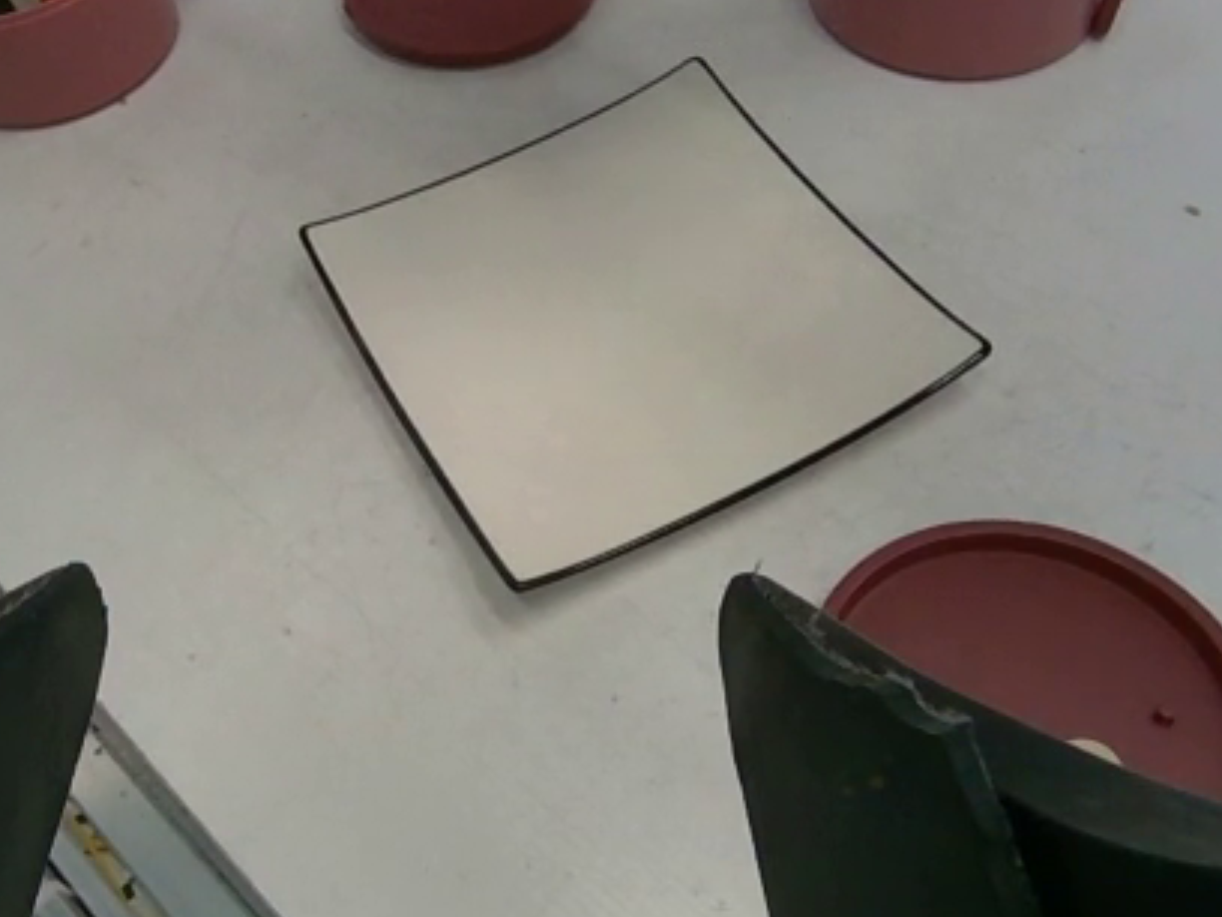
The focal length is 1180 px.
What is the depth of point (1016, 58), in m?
0.56
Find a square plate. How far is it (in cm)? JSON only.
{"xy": [618, 325], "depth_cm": 50.3}
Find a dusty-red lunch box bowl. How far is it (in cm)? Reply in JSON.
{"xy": [923, 10], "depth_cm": 55.2}
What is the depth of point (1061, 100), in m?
0.56
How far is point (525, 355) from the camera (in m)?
0.50
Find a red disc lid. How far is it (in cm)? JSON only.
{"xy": [1058, 630], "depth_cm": 41.0}
